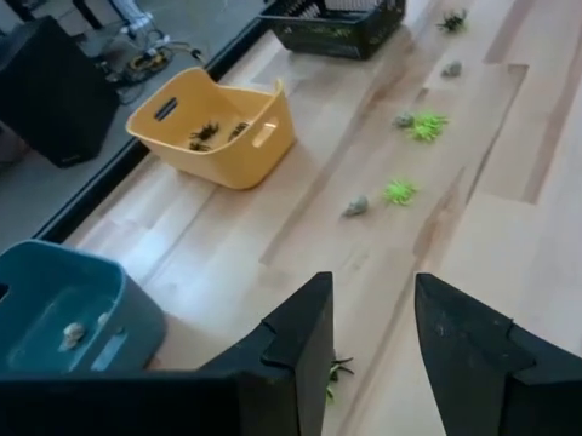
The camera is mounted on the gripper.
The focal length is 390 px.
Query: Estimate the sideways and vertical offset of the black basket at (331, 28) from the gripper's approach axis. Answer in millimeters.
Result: Left: 20mm and up: 106mm.
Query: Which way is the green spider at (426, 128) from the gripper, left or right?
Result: Right.
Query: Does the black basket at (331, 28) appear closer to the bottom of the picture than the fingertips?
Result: No.
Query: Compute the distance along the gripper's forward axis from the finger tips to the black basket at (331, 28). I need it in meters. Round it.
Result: 0.36m.
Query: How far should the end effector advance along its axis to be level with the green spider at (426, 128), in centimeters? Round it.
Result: 25cm.
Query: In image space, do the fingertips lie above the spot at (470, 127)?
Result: No.
